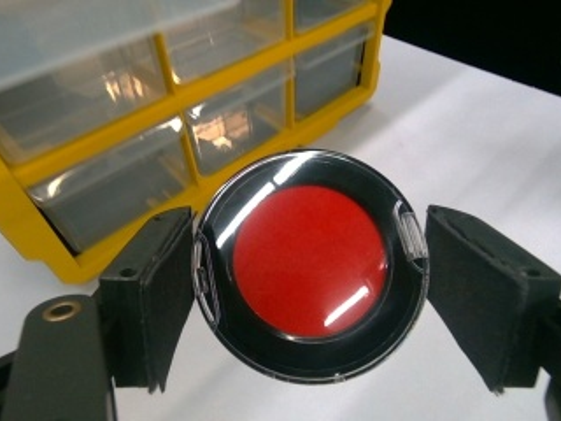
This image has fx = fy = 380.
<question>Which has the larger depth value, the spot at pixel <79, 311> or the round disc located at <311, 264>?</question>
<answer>It's the round disc located at <311, 264>.</answer>
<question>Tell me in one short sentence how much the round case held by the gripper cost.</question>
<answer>I can't tell its price from the photo.</answer>
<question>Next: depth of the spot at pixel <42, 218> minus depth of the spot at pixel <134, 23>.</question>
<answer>By about 4.4 in.</answer>
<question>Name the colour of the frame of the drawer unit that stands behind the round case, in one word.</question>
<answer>Yellow</answer>
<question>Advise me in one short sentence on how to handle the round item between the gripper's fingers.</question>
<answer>Hold it gently by its sides so the clear plastic doesn't crack or slip.</answer>
